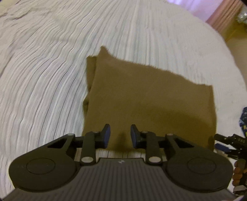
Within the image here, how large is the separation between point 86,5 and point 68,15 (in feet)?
0.421

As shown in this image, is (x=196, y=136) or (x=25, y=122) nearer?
(x=25, y=122)

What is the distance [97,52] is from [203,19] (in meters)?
1.889

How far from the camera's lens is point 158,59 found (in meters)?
0.340

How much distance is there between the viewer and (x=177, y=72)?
336 millimetres

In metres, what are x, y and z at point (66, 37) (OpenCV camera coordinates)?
(-0.172, -0.203, 0.295)

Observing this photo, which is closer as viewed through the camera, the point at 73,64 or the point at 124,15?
the point at 73,64

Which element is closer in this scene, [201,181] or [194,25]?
[201,181]

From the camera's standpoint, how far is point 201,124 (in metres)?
0.275

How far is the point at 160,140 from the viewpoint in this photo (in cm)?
8.9

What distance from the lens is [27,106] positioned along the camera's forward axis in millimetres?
191

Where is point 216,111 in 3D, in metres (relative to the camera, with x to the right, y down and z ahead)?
(0.371, 0.036, 0.331)

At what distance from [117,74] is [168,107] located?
0.146 m

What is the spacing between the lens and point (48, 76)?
23.1 centimetres

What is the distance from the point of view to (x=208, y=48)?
530 millimetres

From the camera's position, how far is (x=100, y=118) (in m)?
0.221

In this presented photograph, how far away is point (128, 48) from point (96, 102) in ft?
0.660
